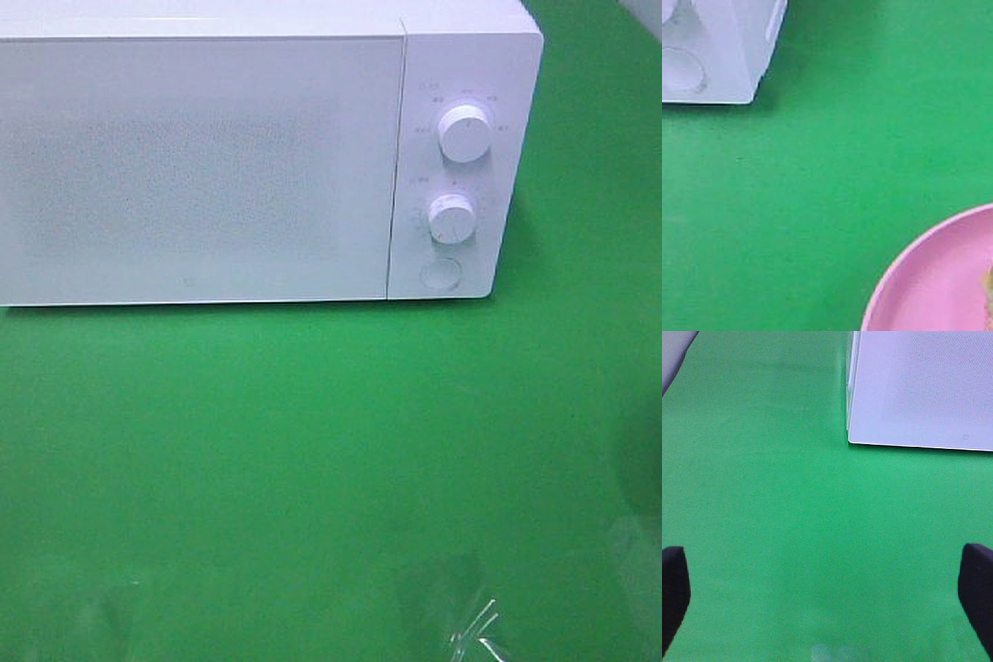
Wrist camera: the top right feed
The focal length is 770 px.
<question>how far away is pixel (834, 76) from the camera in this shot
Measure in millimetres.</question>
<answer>Roughly 569 millimetres from the viewpoint.</answer>
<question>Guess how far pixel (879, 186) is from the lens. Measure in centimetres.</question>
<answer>About 48.3 centimetres from the camera.</answer>
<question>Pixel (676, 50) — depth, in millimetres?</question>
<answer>It's roughly 516 millimetres from the lens.</answer>
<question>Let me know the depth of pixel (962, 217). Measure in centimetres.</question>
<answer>The camera is 40.2 centimetres from pixel (962, 217).</answer>
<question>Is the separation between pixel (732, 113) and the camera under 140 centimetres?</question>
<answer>yes</answer>
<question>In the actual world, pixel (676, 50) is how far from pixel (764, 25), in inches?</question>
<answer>It's about 2.7 inches.</answer>
